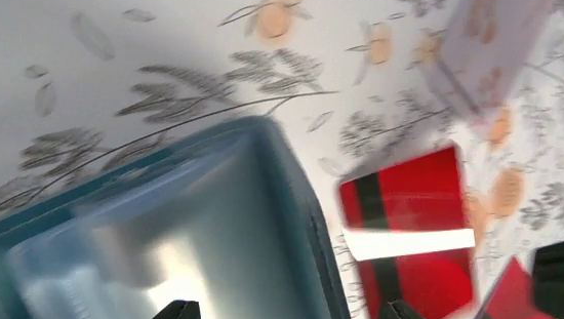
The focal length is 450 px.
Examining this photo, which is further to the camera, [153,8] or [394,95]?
[394,95]

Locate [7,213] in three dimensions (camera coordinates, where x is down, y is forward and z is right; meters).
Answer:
(0.014, 0.110, -0.069)

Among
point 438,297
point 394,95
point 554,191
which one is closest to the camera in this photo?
point 394,95

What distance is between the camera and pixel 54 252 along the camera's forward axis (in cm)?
11.8

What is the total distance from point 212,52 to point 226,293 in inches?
3.10

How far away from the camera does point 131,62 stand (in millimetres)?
121

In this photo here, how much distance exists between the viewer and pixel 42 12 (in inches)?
4.23

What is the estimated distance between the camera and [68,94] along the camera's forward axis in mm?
113

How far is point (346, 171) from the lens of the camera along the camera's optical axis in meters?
0.17

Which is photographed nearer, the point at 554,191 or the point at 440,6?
the point at 440,6

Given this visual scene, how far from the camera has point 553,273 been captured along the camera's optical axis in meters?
0.13

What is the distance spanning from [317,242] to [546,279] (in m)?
0.07

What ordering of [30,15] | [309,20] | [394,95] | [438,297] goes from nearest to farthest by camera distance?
1. [30,15]
2. [309,20]
3. [394,95]
4. [438,297]

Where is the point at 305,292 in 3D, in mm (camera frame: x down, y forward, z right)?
(51, 169, 9)

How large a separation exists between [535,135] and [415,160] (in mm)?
97

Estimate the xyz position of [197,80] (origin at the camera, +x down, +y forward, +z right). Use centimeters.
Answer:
(-2.3, 13.2, -2.5)

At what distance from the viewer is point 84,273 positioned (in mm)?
123

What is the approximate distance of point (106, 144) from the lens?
12.0 cm

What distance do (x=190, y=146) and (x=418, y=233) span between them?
4.60 inches

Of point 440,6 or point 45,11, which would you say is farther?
point 440,6

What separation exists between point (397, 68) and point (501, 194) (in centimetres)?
10.5

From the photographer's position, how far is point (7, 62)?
105mm
